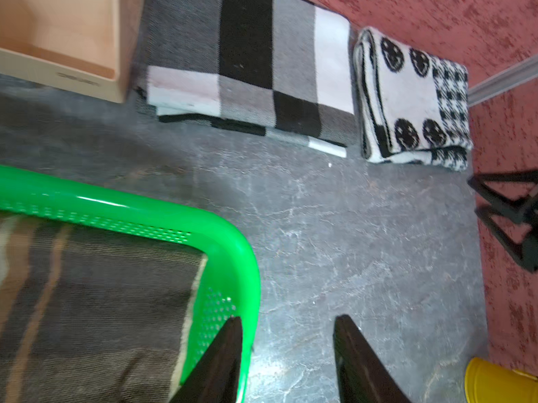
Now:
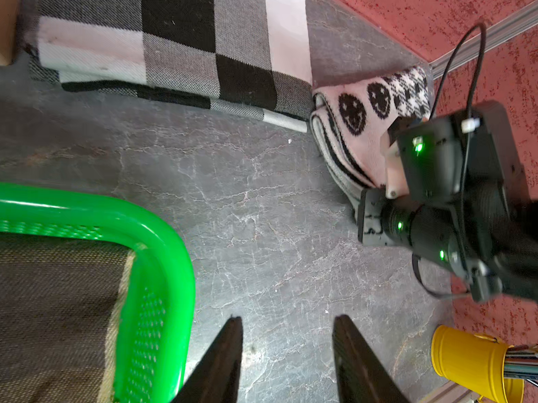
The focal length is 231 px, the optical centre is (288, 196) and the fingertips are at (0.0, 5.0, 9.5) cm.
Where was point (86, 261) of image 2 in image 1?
[173, 260]
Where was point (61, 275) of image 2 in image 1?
[155, 270]
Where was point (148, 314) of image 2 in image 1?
[213, 309]
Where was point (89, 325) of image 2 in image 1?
[171, 313]
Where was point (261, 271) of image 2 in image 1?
[301, 282]
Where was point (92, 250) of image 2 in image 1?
[178, 251]
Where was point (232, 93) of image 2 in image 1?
[284, 124]
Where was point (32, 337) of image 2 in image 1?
[131, 318]
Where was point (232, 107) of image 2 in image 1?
[283, 135]
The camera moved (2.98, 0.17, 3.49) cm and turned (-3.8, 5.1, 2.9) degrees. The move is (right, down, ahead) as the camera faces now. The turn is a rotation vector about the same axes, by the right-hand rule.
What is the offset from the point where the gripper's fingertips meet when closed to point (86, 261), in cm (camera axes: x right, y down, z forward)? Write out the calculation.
Same point in image 1: (173, 260)
Lens distortion: small
With the camera's turn undone = (173, 260) rotated by (3.8, -5.1, -2.9) degrees = (152, 253)
Disparity in x = 152 - 86 = 66 px
Pixels from centre = 152 - 288 = -136 px
Depth = (focal length · move right - pixels from centre · move ahead) / disparity = (231 · 2.98 - (-136) · 3.49) / 66 = (688.38 - (-474.64)) / 66 = 1163.02 / 66 = 17.6 cm
Right of the camera ≈ -15.5 cm
Down from the camera ≈ 4.7 cm
Offset = (right, down, depth) - fingertips = (-15.5, 4.7, 17.6) - (0.0, 5.0, 9.5) = (-15.5, -0.3, 8.1) cm
Between the fingers? no
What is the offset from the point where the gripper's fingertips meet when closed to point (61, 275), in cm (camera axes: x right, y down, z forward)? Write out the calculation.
Same point in image 1: (155, 270)
Lens distortion: small
With the camera's turn undone = (155, 270) rotated by (3.8, -5.1, -2.9) degrees = (133, 264)
Disparity in x = 133 - 61 = 72 px
Pixels from centre = 133 - 288 = -155 px
Depth = (focal length · move right - pixels from centre · move ahead) / disparity = (231 · 2.98 - (-155) · 3.49) / 72 = (688.38 - (-540.95)) / 72 = 1229.33 / 72 = 17.1 cm
Right of the camera ≈ -16.9 cm
Down from the camera ≈ 5.5 cm
Offset = (right, down, depth) - fingertips = (-16.9, 5.5, 17.1) - (0.0, 5.0, 9.5) = (-16.9, 0.5, 7.6) cm
Between the fingers? no
